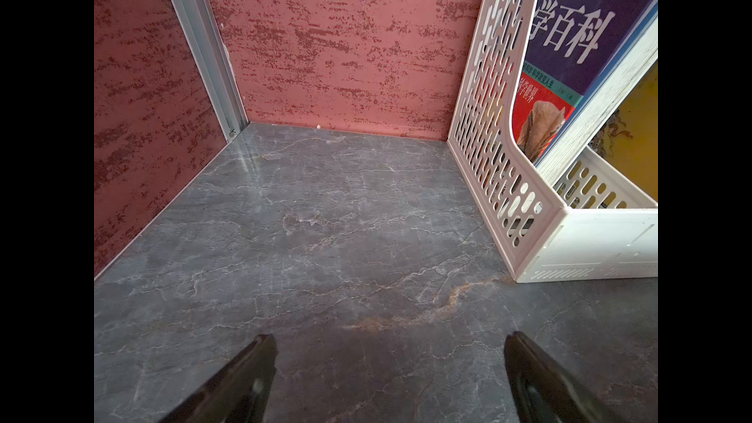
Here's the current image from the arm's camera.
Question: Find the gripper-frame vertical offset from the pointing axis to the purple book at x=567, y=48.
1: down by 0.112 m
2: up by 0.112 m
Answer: 2: up by 0.112 m

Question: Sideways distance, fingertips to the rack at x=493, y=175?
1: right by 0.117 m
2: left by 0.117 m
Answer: 1: right by 0.117 m

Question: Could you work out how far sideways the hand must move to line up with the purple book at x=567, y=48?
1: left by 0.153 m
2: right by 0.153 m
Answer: 2: right by 0.153 m

